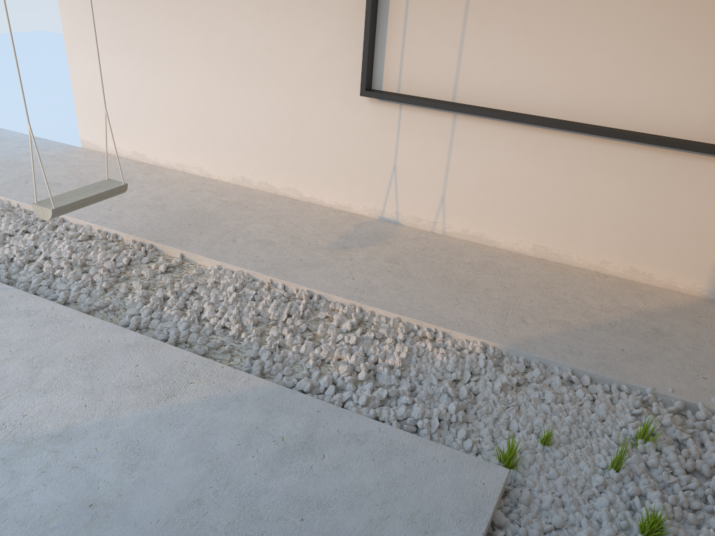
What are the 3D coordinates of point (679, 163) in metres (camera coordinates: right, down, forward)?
(1.61, -0.52, 3.15)

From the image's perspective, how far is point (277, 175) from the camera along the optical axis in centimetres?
426

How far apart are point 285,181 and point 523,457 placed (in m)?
2.70

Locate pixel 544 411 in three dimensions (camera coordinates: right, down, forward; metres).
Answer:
(0.73, 0.56, 2.36)

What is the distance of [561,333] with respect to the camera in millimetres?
2867

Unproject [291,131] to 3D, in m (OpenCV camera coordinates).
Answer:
(-0.42, -0.87, 4.09)

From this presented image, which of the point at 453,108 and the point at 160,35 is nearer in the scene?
the point at 453,108

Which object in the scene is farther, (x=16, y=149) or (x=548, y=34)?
(x=16, y=149)

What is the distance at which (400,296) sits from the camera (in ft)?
10.1

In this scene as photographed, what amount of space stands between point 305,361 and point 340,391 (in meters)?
0.24

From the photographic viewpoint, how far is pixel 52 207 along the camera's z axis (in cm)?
281

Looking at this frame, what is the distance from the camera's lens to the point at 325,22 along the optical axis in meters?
3.73

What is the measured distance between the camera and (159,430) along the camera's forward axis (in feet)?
6.54

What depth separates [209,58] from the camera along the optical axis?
13.7ft

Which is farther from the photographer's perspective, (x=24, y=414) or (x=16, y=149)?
(x=16, y=149)

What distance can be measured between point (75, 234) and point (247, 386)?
192 centimetres

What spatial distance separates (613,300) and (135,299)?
2411 mm

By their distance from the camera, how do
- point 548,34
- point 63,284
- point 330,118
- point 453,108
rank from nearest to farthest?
point 63,284 < point 548,34 < point 453,108 < point 330,118

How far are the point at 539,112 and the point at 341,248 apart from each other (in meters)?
1.29

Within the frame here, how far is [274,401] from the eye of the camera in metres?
2.17

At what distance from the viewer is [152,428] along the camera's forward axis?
2001mm

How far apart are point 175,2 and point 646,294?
337 cm

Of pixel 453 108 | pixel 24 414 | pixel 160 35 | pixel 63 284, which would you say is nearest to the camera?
pixel 24 414
